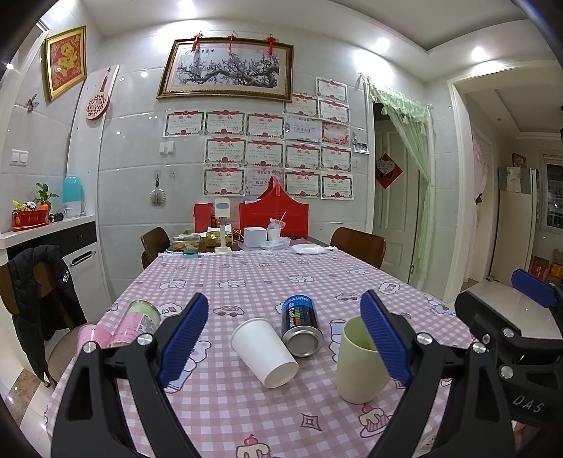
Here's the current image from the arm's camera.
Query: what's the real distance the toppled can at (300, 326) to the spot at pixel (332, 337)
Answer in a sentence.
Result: The toppled can at (300, 326) and the spot at pixel (332, 337) are 0.4 feet apart.
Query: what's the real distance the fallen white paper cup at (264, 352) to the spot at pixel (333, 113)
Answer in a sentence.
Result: The fallen white paper cup at (264, 352) and the spot at pixel (333, 113) are 5.6 feet apart.
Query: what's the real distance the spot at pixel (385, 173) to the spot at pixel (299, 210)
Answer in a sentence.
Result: The spot at pixel (385, 173) and the spot at pixel (299, 210) are 5.2 feet apart.
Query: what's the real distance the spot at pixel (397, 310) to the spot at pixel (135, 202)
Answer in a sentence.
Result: The spot at pixel (397, 310) and the spot at pixel (135, 202) are 5.0 feet apart.
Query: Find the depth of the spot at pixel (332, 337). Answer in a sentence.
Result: In camera coordinates, the spot at pixel (332, 337) has a depth of 1.2 feet.
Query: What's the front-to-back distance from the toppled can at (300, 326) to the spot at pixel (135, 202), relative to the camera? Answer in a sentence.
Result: The range offset of the spot at pixel (135, 202) beyond the toppled can at (300, 326) is 3.0 feet.
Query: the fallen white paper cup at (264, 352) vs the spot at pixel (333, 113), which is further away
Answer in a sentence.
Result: Checking the fallen white paper cup at (264, 352) against the spot at pixel (333, 113), the farther from the camera turns out to be the spot at pixel (333, 113).
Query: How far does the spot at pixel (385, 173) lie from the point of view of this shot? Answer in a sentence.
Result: Along the camera's viewing axis, the spot at pixel (385, 173) is 7.5 feet out.
